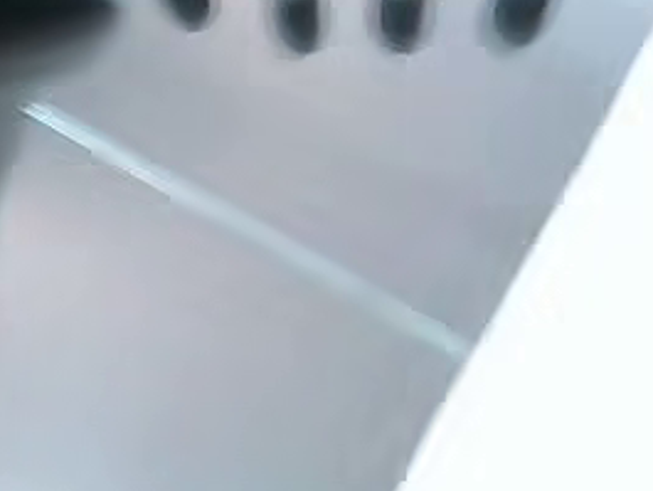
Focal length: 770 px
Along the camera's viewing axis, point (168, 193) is 976 mm out.
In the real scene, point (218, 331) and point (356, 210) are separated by 226 mm, point to point.
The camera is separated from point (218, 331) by 964 mm.
